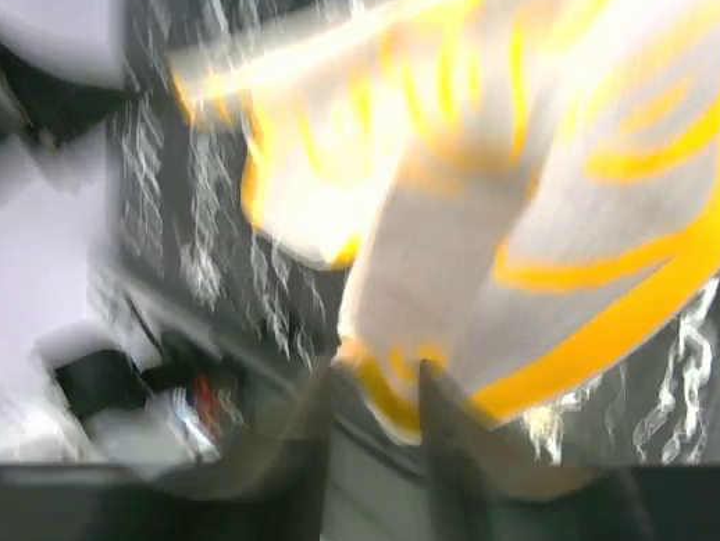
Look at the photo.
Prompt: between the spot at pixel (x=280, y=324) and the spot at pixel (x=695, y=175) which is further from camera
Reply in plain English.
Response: The spot at pixel (x=280, y=324) is farther.

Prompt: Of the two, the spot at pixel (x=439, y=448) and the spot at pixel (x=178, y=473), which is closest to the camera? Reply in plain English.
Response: I'd say the spot at pixel (x=178, y=473).

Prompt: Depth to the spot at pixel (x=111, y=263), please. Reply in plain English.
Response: Its depth is about 802 millimetres.

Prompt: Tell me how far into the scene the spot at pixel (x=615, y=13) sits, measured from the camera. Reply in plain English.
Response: Depth: 261 millimetres.

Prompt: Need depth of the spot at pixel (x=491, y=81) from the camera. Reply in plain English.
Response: Depth: 320 millimetres.

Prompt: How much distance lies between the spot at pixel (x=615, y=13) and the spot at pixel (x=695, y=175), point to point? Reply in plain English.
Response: ~89 millimetres

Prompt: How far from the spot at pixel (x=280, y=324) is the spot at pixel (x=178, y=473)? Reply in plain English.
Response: It comes to 461 millimetres.

